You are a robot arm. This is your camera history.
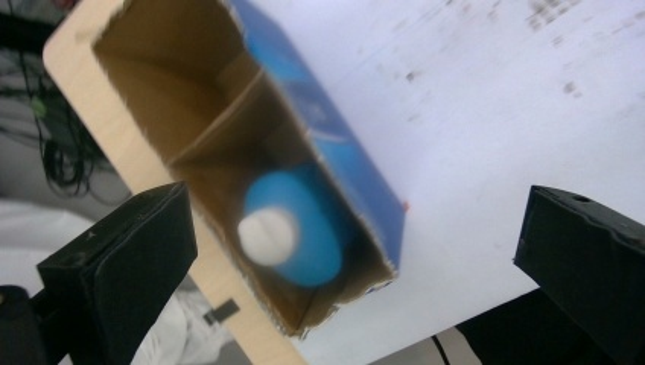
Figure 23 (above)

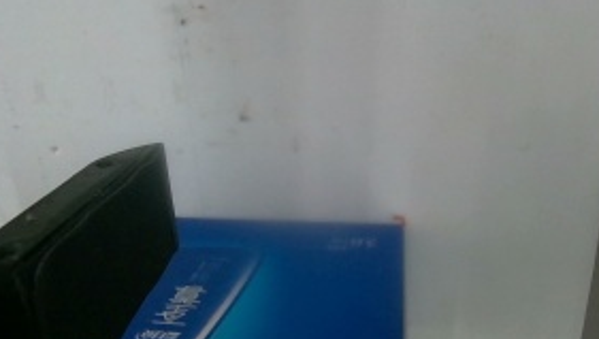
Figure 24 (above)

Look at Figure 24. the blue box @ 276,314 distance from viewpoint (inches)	10.2
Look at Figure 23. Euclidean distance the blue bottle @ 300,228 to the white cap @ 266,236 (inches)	0.9
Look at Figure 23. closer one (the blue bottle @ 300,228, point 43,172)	blue bottle @ 300,228
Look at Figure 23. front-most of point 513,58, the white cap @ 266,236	white cap @ 266,236
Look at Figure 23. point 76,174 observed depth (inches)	51.2
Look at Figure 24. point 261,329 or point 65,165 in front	point 261,329
